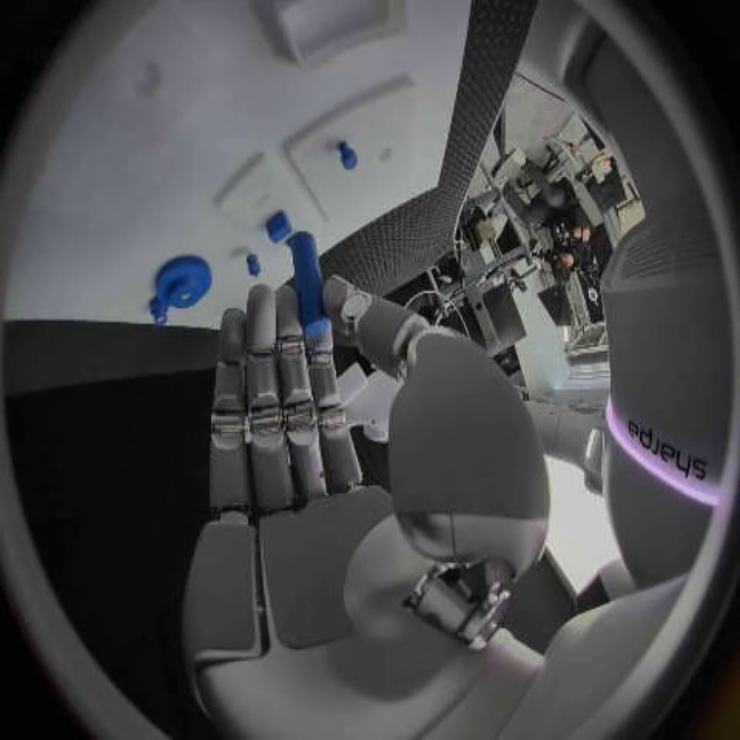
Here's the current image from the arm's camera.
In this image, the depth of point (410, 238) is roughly 38.3cm.
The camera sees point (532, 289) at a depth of 228.7cm.
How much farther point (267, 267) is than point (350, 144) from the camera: 10.3cm.
